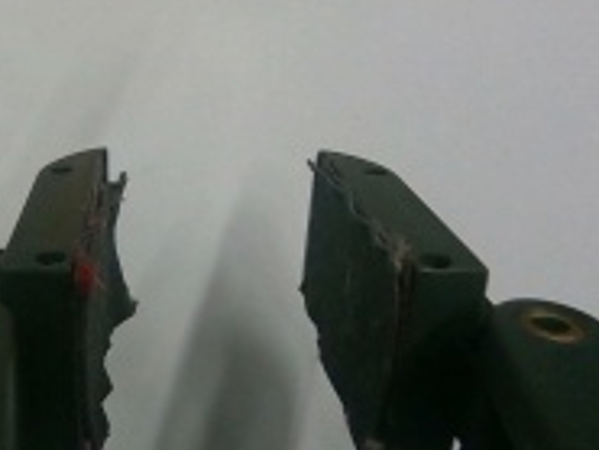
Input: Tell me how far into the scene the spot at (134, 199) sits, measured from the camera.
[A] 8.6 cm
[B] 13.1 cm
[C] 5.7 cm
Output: B
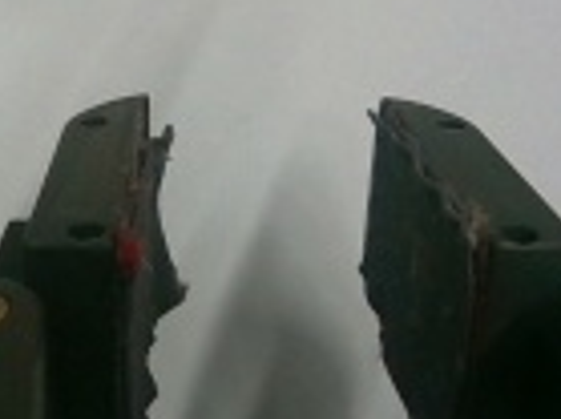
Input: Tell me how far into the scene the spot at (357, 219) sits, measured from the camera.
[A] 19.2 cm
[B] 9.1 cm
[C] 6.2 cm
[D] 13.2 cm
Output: D
